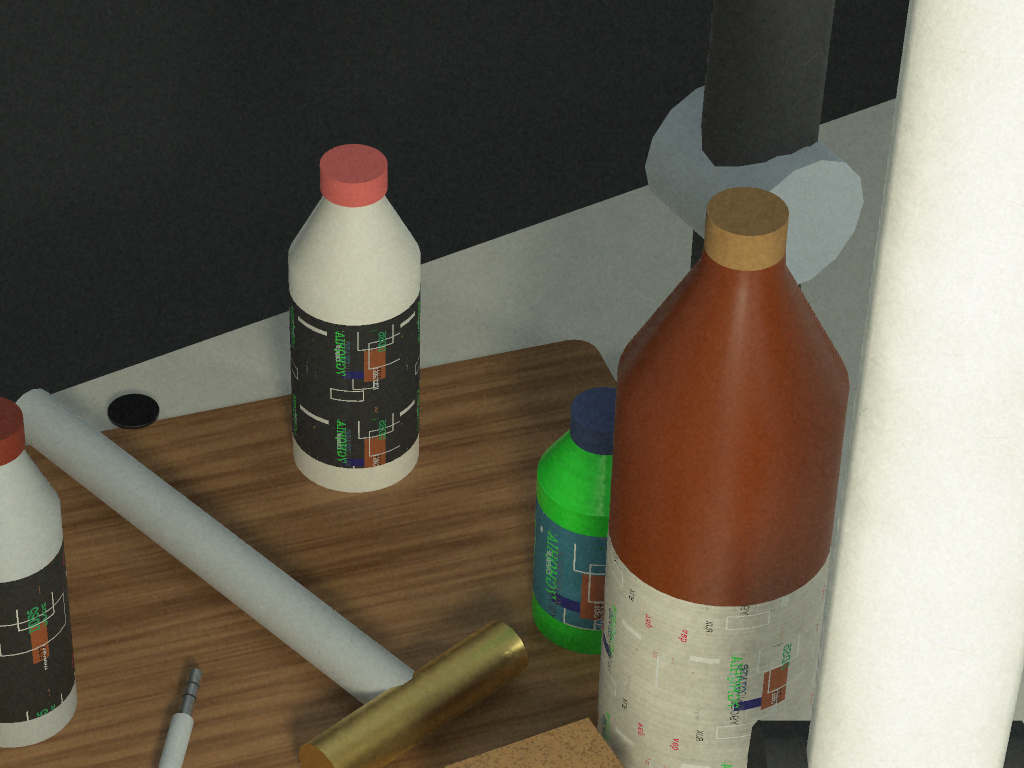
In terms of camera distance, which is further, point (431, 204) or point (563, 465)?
point (431, 204)

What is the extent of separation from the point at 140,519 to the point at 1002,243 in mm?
689

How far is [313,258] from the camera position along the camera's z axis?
145.4 cm

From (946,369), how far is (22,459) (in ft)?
1.723

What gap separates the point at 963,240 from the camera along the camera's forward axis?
2.868 feet

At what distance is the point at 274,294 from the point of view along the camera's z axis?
2.053m

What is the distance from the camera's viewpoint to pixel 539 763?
128.3 cm

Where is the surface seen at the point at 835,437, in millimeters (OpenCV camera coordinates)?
(122, 20, 1221)

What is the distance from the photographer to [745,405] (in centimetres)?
119.4

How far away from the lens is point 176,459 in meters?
1.541

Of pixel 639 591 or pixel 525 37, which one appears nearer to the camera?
pixel 639 591

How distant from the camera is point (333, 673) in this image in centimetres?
141.3

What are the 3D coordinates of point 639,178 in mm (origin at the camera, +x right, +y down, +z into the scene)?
(85, -137, 2173)

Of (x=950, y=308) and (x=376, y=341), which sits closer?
(x=950, y=308)

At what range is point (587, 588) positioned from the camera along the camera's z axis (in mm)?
1421

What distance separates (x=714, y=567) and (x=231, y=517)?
0.345m

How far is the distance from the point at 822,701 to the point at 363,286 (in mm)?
468

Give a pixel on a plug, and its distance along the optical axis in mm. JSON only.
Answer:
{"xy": [181, 724], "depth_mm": 1393}

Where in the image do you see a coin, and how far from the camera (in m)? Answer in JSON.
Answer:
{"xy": [133, 411], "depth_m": 1.564}
